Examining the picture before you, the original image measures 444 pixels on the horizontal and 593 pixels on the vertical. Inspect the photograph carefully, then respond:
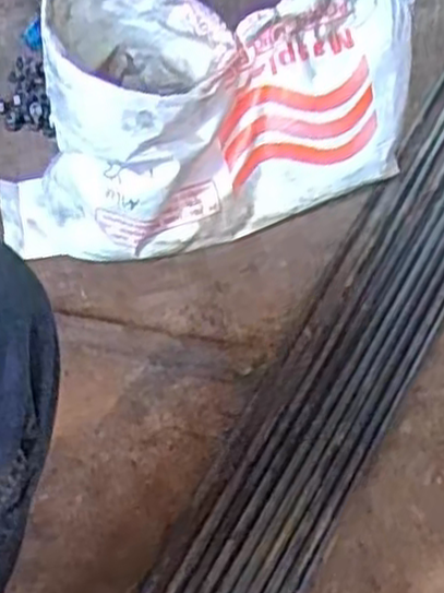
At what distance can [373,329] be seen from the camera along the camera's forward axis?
0.90m

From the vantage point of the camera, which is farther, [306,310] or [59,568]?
[306,310]

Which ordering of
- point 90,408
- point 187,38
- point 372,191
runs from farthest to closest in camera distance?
point 372,191 → point 187,38 → point 90,408

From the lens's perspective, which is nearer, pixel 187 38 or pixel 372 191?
pixel 187 38

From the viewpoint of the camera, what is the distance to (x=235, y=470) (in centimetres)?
79.0

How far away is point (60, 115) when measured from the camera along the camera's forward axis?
852mm

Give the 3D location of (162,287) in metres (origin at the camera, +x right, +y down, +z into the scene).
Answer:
(-0.068, -0.009, 0.940)

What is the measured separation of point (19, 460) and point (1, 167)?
0.77 m

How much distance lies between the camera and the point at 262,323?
2.989 feet

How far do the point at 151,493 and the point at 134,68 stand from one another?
0.45m

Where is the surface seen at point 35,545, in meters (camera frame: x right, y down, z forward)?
(-0.174, 0.232, 0.745)

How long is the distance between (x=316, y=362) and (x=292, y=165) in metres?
0.23

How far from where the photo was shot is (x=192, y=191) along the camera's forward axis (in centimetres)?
92.2

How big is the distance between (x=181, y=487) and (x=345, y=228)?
1.273 ft

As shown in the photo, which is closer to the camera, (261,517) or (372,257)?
(261,517)

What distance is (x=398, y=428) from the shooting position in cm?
82.8

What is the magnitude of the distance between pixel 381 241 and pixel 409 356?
0.17 meters

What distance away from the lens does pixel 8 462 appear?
34.1 centimetres

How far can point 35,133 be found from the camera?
3.482 feet

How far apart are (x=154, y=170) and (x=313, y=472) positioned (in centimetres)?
34.3

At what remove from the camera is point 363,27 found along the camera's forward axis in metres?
0.92

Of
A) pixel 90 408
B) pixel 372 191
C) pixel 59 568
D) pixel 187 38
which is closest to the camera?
pixel 59 568

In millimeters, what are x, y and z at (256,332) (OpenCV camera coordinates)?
(38, 40, 899)
